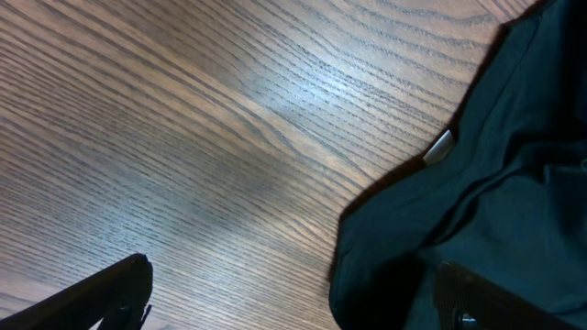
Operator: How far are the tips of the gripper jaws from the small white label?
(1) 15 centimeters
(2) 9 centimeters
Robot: 1
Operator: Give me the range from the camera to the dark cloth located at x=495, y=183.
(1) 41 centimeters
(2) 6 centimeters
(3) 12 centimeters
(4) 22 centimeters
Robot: 4
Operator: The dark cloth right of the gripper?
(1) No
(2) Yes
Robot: 2
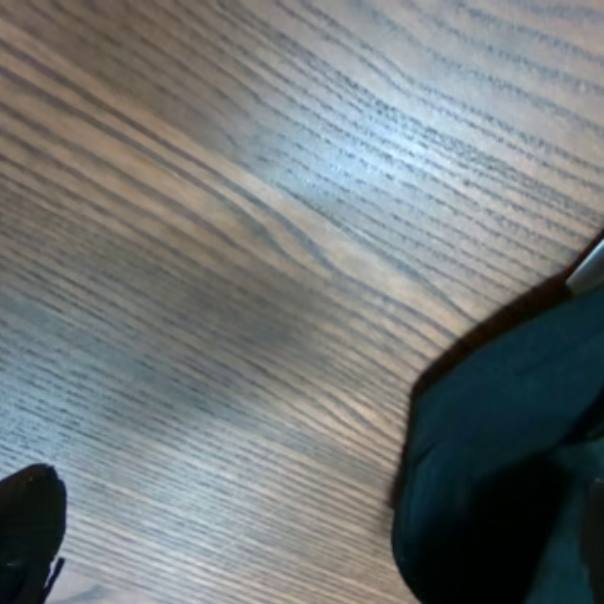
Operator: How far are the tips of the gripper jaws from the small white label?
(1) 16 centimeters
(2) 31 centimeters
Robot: 1
